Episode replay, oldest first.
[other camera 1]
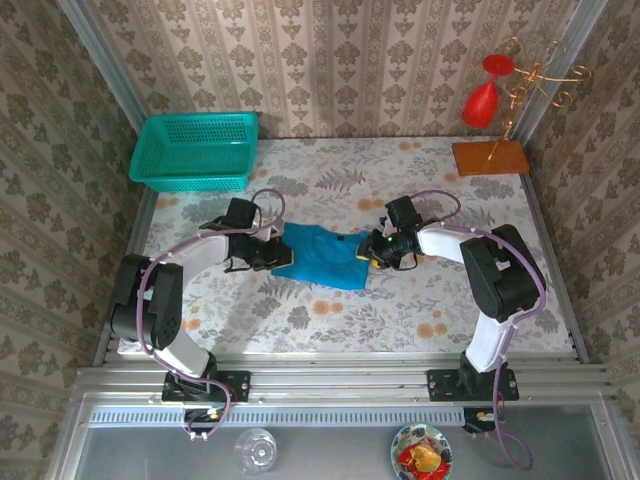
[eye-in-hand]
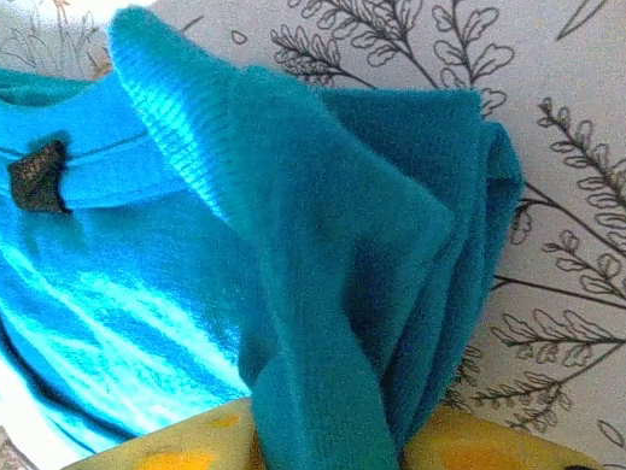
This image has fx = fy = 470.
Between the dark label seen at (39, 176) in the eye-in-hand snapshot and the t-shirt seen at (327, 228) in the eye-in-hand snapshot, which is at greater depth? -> dark label
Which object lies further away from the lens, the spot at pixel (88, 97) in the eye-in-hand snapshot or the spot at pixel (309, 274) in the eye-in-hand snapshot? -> spot at pixel (88, 97) in the eye-in-hand snapshot
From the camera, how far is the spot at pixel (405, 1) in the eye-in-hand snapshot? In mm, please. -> 67
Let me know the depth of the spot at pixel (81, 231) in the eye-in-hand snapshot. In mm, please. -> 102
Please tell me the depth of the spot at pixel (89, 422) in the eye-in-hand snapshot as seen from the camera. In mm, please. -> 141
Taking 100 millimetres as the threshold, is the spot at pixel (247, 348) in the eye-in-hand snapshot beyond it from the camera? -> nope
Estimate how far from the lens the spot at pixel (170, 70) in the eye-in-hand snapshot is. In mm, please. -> 62
